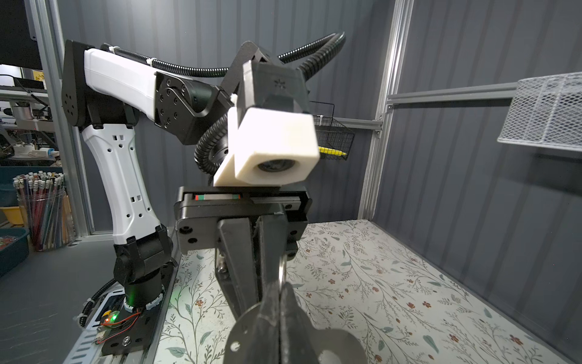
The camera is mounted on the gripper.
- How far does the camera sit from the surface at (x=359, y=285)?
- 50.9 centimetres
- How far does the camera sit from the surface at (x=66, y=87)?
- 32.5 centimetres
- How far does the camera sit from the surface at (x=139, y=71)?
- 26.5 centimetres
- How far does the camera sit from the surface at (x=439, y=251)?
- 63.0 centimetres
